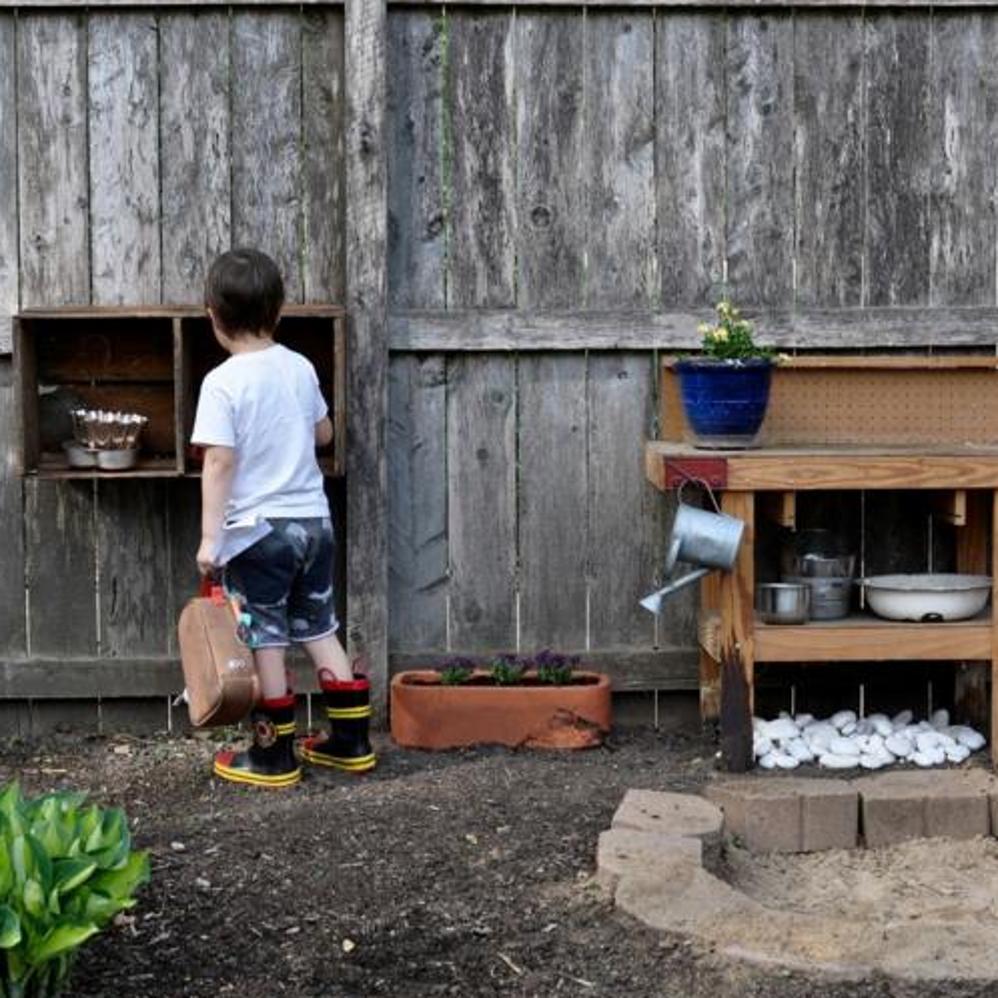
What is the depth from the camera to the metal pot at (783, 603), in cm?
604.3
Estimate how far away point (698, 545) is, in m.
5.766
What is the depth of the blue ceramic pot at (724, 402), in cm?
600.8
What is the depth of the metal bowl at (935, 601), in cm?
609.0
